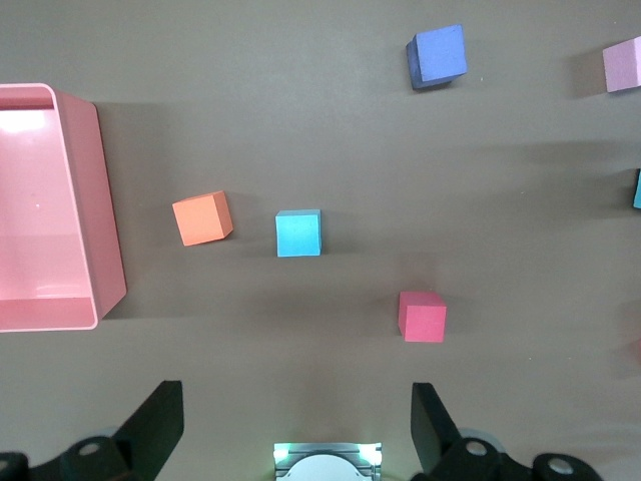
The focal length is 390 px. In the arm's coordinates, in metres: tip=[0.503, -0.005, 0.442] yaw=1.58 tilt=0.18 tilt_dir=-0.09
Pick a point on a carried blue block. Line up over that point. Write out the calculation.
Carried blue block: at (298, 239)
Where the gripper would land: (321, 208)
Offset right in the picture ≈ -0.031 m
Offset up in the picture ≈ -0.034 m
Picture right, in the arm's axes = (cos(yaw), sin(yaw)) = (cos(1.58), sin(1.58)) = (-0.009, 1.000)
Picture up, in the arm's axes = (-sin(yaw), cos(yaw)) = (-1.000, -0.009)
Move = offset right * picture right + offset up * picture up = -0.031 * (-0.009, 1.000) + (-0.034) * (-1.000, -0.009) = (0.034, -0.031) m
Target = tip + move = (0.503, -0.005) + (0.034, -0.031) = (0.537, -0.036) m
Length of the move = sqrt(0.034^2 + (-0.031)^2) = 0.046 m
Lined up already (within 0.02 m)? 0.046 >= 0.02, so no
